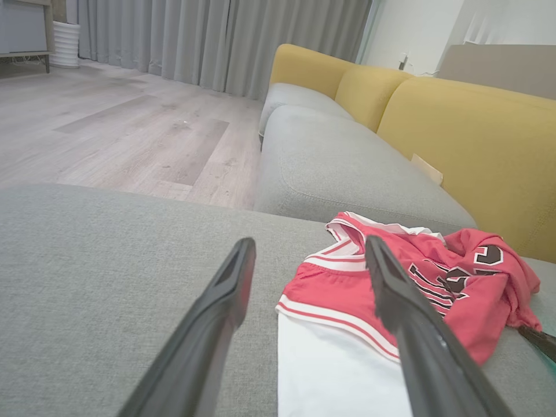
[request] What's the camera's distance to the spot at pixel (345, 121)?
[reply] roughly 138.2 centimetres
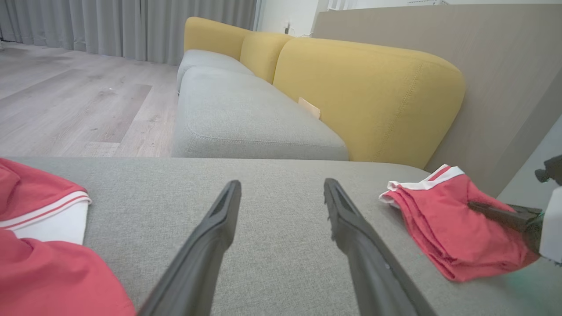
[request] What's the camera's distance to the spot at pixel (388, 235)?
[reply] roughly 29.4 centimetres
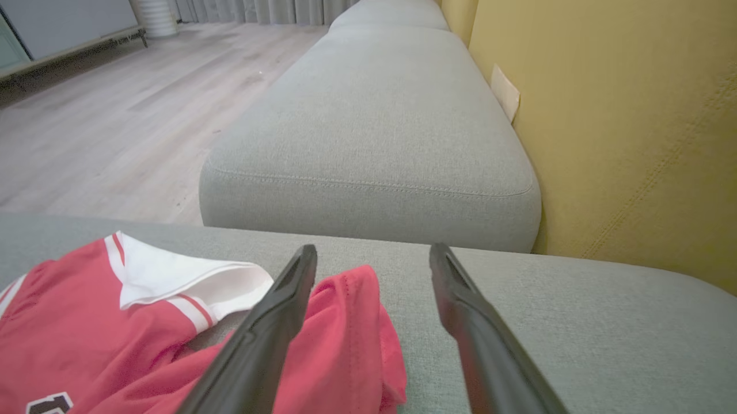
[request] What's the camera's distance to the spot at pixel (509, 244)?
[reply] roughly 43.5 centimetres
